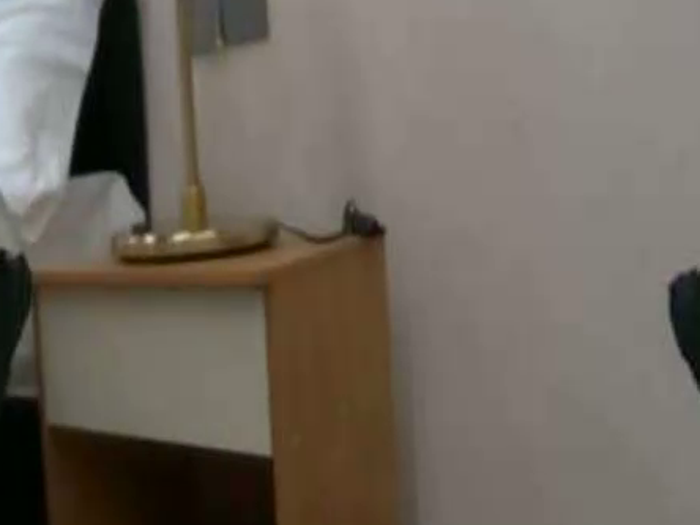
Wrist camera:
Need to know how much deeper the point at (385, 491) is than the wooden nightstand @ (265, 456). (in cm) Reply in plain English.

25.3 cm.

Need to know how much deeper the point at (40, 67) is than the point at (677, 240). (in cm) Reply in plain English.

18.8 cm.

Need to know how much deeper the point at (464, 325) is than the point at (234, 248). (in cm) Reply in plain English.

20.3 cm.

